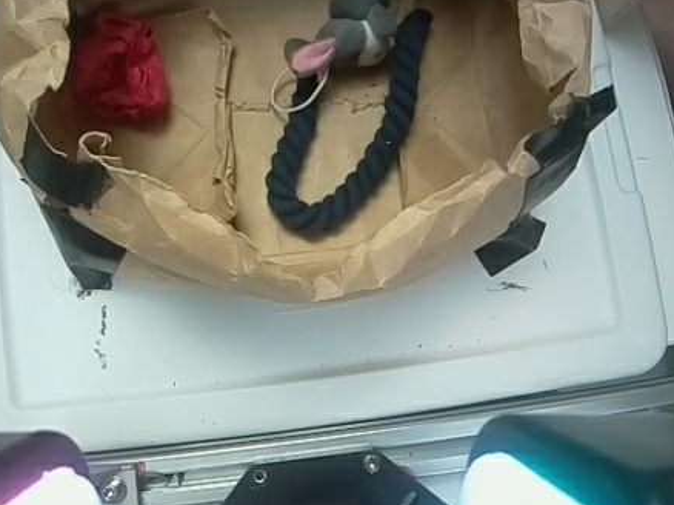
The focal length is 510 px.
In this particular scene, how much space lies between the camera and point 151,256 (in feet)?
0.599

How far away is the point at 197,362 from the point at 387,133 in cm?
17.0

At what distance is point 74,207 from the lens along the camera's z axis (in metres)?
0.176

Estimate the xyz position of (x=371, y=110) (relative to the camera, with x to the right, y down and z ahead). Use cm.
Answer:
(2.1, -8.7, 31.9)

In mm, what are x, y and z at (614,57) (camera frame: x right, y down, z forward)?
(180, -126, 346)

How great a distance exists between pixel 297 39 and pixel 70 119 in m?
0.143

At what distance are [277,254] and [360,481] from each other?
13.0cm

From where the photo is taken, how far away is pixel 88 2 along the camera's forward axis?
0.920 ft

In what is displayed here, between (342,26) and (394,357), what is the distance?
0.187m

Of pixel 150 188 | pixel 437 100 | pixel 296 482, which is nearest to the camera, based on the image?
pixel 150 188

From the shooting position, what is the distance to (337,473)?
257mm

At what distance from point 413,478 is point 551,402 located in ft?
0.339

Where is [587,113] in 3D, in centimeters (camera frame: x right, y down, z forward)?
(9.1, -5.1, 19.6)

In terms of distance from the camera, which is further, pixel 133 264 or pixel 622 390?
pixel 622 390

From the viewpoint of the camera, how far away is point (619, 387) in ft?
1.025

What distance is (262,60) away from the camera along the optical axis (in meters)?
0.315

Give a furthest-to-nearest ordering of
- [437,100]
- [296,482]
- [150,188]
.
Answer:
1. [437,100]
2. [296,482]
3. [150,188]

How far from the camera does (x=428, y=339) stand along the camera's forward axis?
300mm

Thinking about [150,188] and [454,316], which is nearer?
[150,188]

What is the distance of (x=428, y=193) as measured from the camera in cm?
30.6

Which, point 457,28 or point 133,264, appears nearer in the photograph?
point 133,264

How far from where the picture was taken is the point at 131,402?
273mm

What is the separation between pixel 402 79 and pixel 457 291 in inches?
4.92
